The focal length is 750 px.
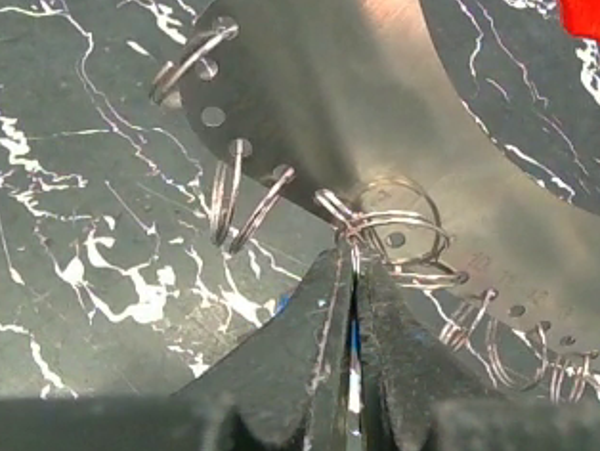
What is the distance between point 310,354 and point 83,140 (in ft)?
0.782

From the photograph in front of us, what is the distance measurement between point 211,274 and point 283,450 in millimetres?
262

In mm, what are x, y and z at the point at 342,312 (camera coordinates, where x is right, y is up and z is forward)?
(7, -13, 118)

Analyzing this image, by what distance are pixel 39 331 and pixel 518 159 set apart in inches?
9.49

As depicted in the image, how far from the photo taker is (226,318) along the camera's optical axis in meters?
0.298

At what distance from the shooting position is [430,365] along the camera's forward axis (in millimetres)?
90

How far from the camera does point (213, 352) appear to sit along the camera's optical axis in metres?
0.291

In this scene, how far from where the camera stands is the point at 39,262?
28.6cm

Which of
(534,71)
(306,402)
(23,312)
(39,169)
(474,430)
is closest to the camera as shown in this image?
(474,430)

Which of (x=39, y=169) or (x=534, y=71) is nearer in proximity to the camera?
(x=39, y=169)

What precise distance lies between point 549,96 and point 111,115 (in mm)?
236

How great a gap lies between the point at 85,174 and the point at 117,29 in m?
0.075

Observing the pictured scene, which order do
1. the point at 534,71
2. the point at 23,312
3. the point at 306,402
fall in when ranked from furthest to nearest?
the point at 534,71, the point at 23,312, the point at 306,402

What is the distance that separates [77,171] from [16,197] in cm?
2.5

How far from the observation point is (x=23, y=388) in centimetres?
26.7

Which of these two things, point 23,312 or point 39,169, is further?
point 39,169

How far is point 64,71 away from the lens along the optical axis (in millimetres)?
321

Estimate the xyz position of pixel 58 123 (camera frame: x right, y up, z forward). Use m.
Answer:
(-0.097, 0.042, 0.311)

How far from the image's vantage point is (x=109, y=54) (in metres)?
0.331

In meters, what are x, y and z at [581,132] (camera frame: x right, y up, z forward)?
(0.156, 0.051, 0.402)

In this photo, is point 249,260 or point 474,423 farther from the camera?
point 249,260

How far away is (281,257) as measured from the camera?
0.316 meters

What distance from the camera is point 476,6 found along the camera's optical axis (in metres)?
0.418
